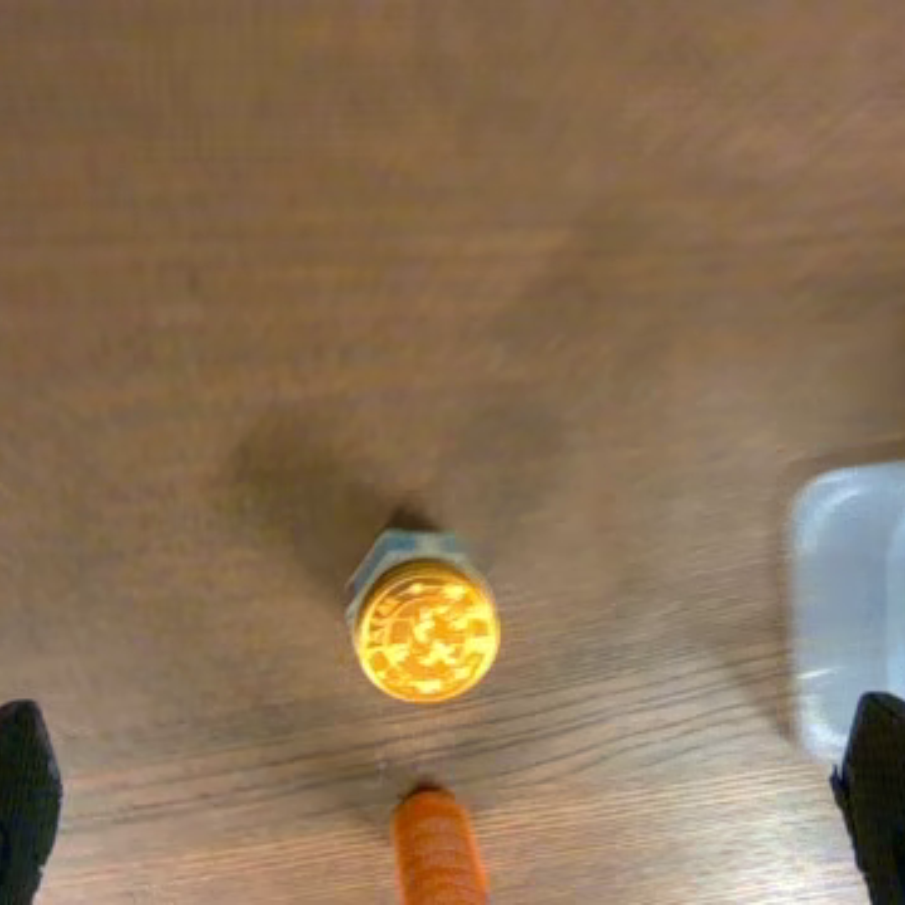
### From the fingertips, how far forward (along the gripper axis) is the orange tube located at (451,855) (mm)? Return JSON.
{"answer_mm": 98}

